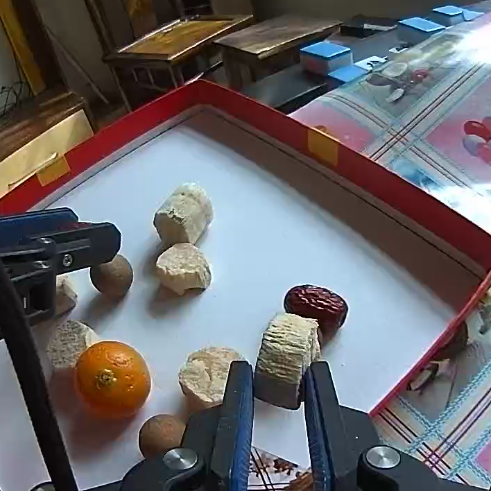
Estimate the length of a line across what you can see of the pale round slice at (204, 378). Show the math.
Real size ≈ 2.8 cm
Endpoints: (190, 405), (221, 346)
Apparent size = √((221 - 190)² + (405 - 346)²) = 67 px
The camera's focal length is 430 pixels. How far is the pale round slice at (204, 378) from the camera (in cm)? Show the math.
Distance from the camera = focal length · real size / apparent size = 430 · 2.8 / 67 = 18.0 cm
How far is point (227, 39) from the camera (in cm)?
127.3
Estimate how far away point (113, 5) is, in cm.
131.1
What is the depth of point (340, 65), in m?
0.347
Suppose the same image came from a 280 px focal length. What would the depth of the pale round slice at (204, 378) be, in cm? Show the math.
Distance from the camera = focal length · real size / apparent size = 280 · 2.8 / 67 = 11.7 cm
